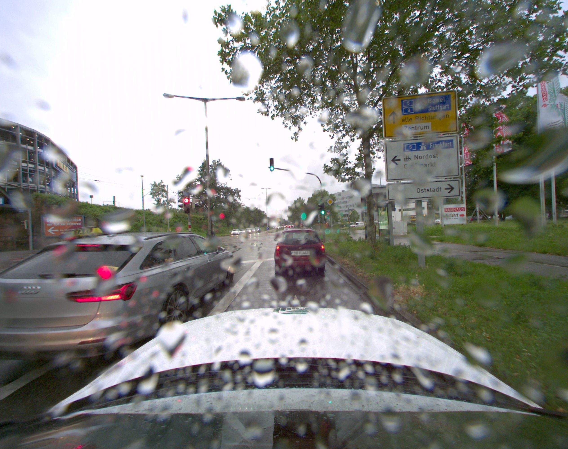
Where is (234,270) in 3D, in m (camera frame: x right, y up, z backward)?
(-1.44, -1.33, -6.38)

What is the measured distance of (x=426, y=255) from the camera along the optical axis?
7.56 metres

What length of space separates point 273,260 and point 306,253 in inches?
38.5

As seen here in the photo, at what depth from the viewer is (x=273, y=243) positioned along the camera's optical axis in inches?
258

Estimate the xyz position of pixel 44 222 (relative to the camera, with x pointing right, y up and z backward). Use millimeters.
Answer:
(-30356, 287, -28350)

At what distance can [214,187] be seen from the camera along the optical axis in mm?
59635

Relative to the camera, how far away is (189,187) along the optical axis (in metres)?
62.6

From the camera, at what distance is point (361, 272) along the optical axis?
20.6ft

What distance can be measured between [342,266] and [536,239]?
10.2 meters

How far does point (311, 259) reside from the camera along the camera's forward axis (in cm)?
651

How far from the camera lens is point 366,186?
6401mm

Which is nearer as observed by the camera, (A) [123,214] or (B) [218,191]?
(A) [123,214]

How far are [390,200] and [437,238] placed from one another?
1097 cm

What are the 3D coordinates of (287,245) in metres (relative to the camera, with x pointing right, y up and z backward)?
(0.11, -0.61, -6.55)

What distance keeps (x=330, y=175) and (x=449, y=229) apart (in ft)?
44.0

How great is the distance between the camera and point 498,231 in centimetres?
1369

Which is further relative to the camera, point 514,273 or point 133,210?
point 133,210

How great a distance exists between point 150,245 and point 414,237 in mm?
18352

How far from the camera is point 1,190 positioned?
2612cm

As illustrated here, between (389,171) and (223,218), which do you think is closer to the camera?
(389,171)

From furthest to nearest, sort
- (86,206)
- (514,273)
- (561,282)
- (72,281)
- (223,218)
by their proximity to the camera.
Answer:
(223,218) → (86,206) → (514,273) → (561,282) → (72,281)

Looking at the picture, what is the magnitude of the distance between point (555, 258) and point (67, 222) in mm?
43763

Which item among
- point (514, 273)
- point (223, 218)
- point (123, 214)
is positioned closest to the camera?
point (514, 273)
